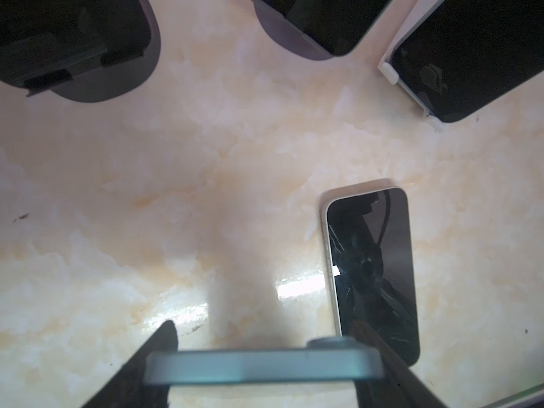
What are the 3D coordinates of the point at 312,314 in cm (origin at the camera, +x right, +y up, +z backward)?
(3.2, -8.4, -18.6)

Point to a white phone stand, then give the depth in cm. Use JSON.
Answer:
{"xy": [389, 70], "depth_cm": 16.2}

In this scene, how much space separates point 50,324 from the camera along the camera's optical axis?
0.471 ft

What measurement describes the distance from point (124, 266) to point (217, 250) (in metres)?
0.063

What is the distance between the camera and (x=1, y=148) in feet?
0.435

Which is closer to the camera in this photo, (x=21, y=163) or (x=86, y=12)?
(x=86, y=12)

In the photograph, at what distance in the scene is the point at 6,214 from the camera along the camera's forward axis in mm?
135

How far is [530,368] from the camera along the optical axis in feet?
0.799

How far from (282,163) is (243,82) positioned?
2.40 inches

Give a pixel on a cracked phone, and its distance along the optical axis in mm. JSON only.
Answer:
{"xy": [372, 272], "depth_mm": 186}

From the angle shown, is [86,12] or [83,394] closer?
[86,12]

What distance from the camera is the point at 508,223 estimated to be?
0.226 m

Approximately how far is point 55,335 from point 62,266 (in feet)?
0.142

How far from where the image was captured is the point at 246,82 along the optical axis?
16.4 cm

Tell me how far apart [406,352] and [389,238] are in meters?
0.095

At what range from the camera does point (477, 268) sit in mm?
221

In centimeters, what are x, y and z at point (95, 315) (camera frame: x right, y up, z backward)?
(-12.1, -7.1, -14.9)

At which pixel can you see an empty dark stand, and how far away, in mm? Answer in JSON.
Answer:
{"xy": [85, 60], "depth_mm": 105}

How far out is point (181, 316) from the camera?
16.2cm

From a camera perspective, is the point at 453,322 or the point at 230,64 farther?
the point at 453,322
